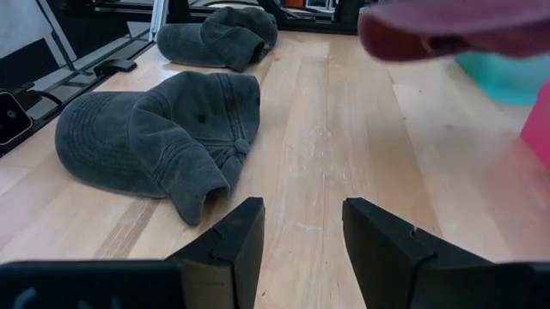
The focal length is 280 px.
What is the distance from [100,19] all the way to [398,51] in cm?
68.4

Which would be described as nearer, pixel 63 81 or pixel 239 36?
pixel 239 36

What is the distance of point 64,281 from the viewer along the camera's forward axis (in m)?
0.04

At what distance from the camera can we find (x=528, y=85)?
352 mm

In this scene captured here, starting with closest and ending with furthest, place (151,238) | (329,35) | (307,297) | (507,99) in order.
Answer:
(307,297) < (151,238) < (507,99) < (329,35)

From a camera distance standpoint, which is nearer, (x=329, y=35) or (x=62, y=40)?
(x=329, y=35)

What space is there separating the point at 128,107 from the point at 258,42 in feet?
0.77

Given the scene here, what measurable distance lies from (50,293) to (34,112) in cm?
37.4

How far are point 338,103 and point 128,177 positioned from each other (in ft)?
0.86

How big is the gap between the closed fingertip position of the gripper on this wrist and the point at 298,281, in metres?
0.11

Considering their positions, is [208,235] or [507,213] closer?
[208,235]

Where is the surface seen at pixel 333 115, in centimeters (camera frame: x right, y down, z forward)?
(7.1, -5.3, 35.2)

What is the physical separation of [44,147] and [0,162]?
37 millimetres

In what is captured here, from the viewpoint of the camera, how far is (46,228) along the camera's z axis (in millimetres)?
220

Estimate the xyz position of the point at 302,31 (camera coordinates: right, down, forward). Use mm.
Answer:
(52, -267, 592)

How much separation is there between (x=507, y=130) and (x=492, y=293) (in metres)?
0.38

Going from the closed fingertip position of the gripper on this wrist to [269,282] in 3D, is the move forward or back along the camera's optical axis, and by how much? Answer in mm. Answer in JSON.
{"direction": "forward", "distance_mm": 83}

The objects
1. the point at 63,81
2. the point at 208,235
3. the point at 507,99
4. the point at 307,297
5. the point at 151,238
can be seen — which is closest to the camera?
the point at 208,235

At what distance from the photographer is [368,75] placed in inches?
17.20

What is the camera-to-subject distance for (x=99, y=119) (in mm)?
267

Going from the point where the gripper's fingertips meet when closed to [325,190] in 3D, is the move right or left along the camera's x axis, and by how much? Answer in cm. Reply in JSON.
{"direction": "right", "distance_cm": 3.3}

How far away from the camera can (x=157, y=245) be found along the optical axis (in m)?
0.21

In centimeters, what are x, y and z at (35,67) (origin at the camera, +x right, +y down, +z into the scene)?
(-174.7, -65.2, 200.9)

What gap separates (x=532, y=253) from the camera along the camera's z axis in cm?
21.0

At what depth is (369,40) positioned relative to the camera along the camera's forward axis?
23.7 cm

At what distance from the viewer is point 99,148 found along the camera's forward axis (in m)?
0.26

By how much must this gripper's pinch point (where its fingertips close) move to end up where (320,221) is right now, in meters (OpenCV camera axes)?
(0.024, 0.034, 0.121)
